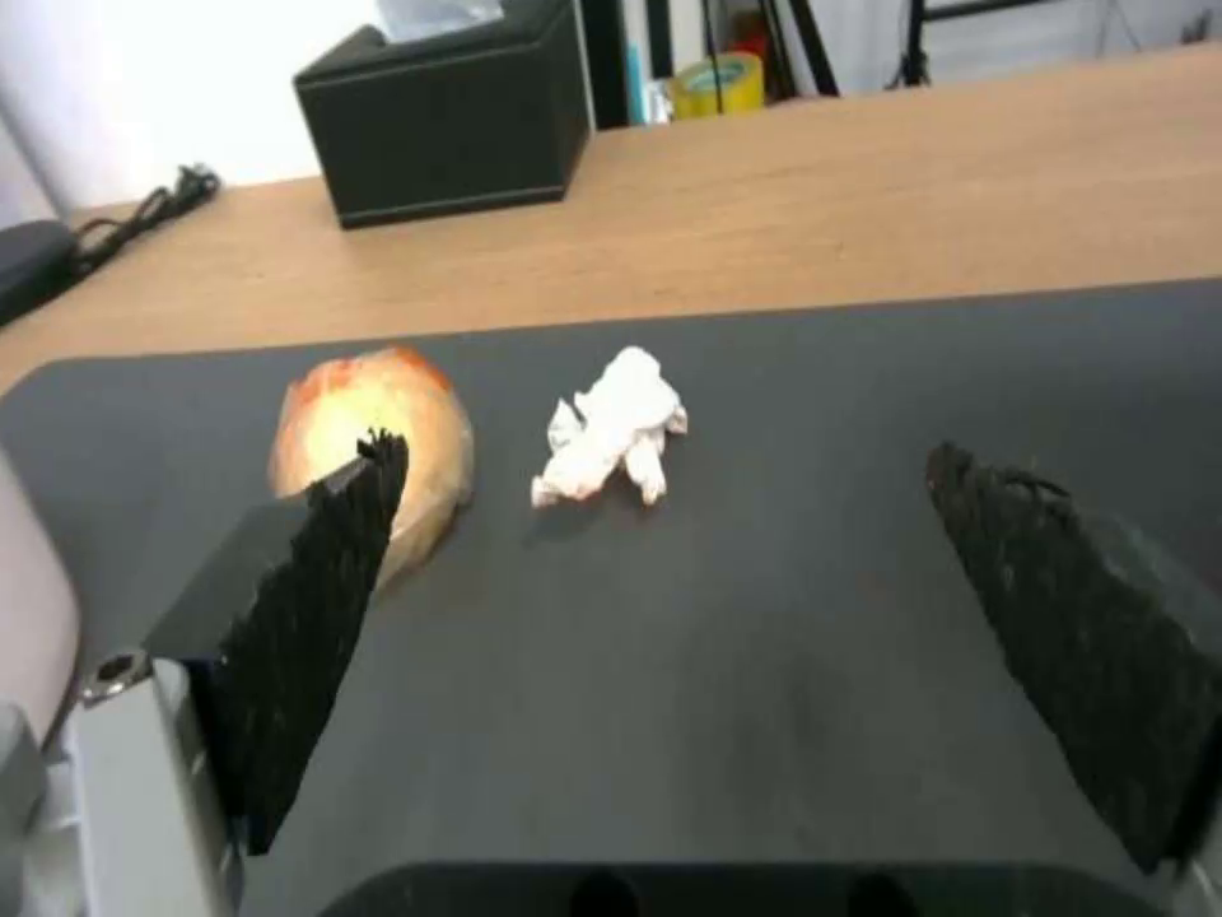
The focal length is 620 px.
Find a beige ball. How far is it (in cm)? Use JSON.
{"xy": [427, 438], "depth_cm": 25.6}
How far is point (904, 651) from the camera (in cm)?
21.1
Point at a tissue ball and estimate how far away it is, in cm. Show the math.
Pixel: (611, 427)
Edges: (599, 491), (640, 348)
Size in pixels = √((640 - 599)² + (491 - 348)²) = 149 px
True size ≈ 6.1 cm
Distance = focal length × true size / size in pixels = 620 × 6.1 / 149 = 25.4 cm
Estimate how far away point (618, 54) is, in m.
0.666
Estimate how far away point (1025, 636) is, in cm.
9.5
